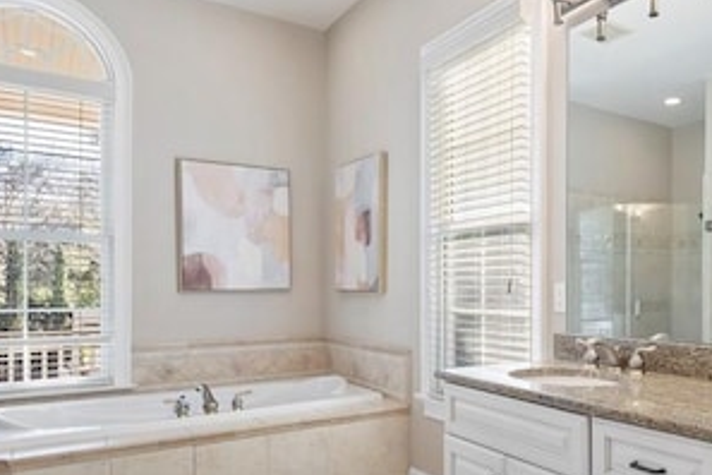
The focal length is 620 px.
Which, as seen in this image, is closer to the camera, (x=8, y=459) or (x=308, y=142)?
(x=8, y=459)

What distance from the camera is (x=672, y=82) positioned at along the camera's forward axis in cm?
190

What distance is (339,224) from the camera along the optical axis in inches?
160

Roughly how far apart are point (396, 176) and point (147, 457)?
1811 millimetres

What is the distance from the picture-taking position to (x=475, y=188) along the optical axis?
9.19 ft

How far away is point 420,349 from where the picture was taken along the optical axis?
10.4ft

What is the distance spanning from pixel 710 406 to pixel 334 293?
3.10m

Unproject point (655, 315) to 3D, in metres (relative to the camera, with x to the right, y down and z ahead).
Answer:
(1.00, 0.26, 1.89)

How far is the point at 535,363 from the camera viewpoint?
2265 mm

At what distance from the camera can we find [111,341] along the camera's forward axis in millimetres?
3853

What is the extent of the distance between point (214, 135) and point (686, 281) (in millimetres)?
3071

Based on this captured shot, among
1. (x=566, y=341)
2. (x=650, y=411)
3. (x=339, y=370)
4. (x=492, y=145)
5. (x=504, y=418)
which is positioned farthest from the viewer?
(x=339, y=370)

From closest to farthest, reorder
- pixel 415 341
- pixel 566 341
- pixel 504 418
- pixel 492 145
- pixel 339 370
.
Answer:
1. pixel 504 418
2. pixel 566 341
3. pixel 492 145
4. pixel 415 341
5. pixel 339 370

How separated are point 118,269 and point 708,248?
3190 mm

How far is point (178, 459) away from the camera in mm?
2779

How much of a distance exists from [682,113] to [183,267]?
299 centimetres

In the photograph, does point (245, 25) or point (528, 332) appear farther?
point (245, 25)

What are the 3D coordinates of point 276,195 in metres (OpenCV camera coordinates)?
(-0.44, -0.24, 4.23)

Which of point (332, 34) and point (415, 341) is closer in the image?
point (415, 341)

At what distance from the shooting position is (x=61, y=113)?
3890 millimetres

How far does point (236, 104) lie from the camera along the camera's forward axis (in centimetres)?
421

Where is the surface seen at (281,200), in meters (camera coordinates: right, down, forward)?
(-0.42, -0.22, 4.24)

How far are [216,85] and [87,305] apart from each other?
1486 millimetres
